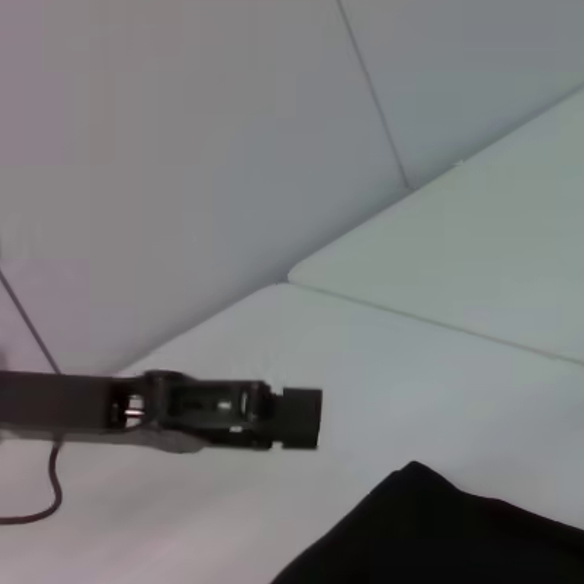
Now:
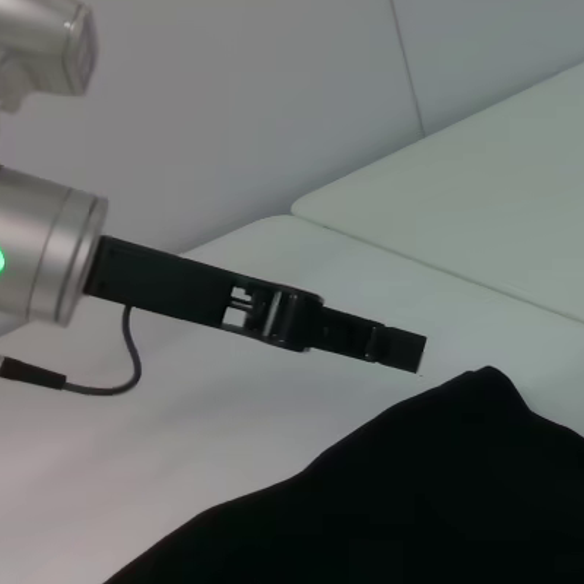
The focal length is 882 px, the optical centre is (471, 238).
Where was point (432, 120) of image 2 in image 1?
[415, 176]
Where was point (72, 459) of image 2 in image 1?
[96, 540]
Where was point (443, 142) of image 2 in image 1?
[426, 196]
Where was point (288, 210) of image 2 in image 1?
[285, 279]
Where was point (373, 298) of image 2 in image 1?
[368, 356]
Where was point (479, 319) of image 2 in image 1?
[469, 365]
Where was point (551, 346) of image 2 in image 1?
[536, 385]
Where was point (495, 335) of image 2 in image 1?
[484, 379]
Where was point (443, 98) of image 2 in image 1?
[423, 154]
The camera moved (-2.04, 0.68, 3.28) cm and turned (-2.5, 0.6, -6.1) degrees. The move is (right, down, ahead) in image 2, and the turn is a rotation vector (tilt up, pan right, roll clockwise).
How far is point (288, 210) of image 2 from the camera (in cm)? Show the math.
In image 1: (285, 279)
Lens distortion: small
Corrected for the turn = (285, 279) rotated by (2.5, -0.6, 6.1) degrees = (274, 220)
Disparity in x = 274 - 288 = -14 px
Pixels from centre = 274 - 471 = -197 px
Depth = (focal length · move right - pixels from centre · move ahead) / disparity = (882 · (-2.04) - (-197) · 3.28) / (-14) = (-1799.28 - (-646.16)) / (-14) = -1153.12 / (-14) = 82.4 cm
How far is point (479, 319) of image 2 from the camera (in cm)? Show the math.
In image 1: (469, 365)
Lens distortion: small
Corrected for the turn = (469, 365) rotated by (2.5, -0.6, 6.1) degrees = (448, 325)
Disparity in x = 448 - 479 = -31 px
Pixels from centre = 448 - 471 = -23 px
Depth = (focal length · move right - pixels from centre · move ahead) / disparity = (882 · (-2.04) - (-23) · 3.28) / (-31) = (-1799.28 - (-75.44)) / (-31) = -1723.84 / (-31) = 55.6 cm
